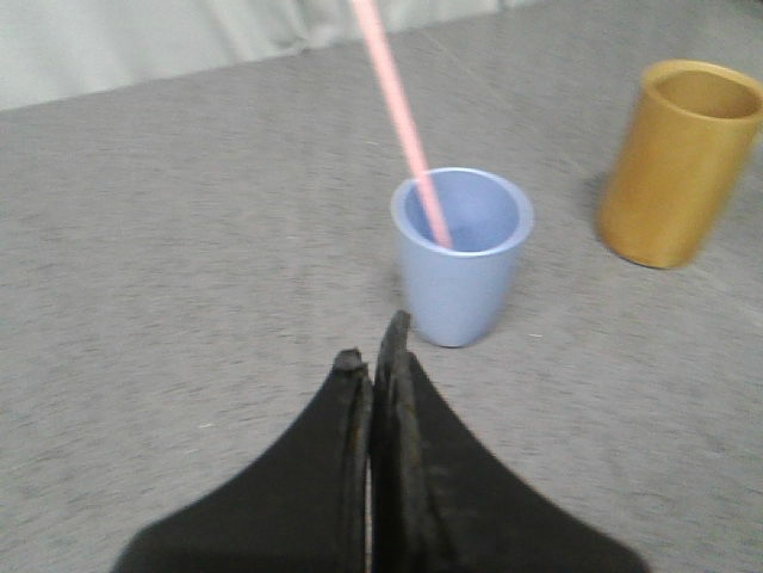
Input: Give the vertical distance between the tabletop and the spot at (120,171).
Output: 0.0 cm.
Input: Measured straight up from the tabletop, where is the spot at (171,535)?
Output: 27.2 cm.
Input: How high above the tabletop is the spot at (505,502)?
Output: 26.3 cm.
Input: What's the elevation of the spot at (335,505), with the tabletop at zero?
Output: 26.6 cm.
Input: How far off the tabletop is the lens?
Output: 33.1 cm.
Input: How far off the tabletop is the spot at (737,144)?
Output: 11.5 cm.
